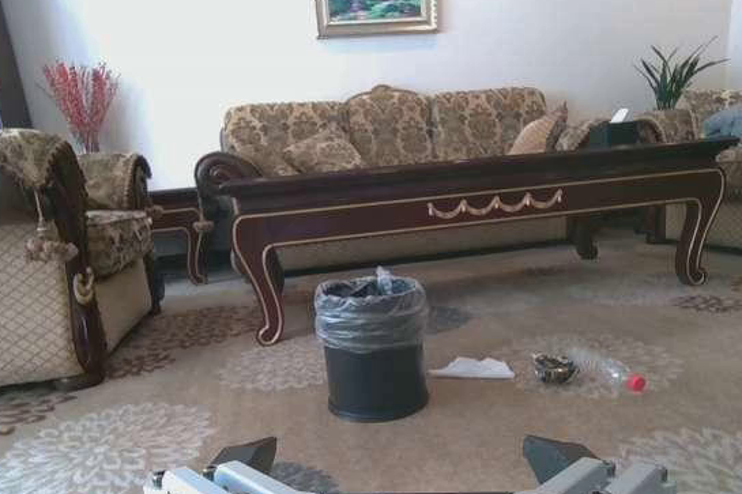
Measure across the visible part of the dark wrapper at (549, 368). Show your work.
Physical span ~ 8.9 cm
Opposite edges: (535, 367), (577, 372)
Span in pixels = sqrt((577 - 535)**2 + (372 - 367)**2) = 42 px
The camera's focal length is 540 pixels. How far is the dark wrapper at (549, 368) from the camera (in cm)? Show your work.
Distance = focal length * physical span / span in pixels = 540 * 8.9 / 42 = 114.4 cm
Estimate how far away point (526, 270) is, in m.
2.455
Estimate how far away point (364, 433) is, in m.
1.063
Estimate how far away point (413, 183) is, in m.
1.644
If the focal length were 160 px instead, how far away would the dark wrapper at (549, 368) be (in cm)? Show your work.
Distance = focal length * physical span / span in pixels = 160 * 8.9 / 42 = 33.9 cm
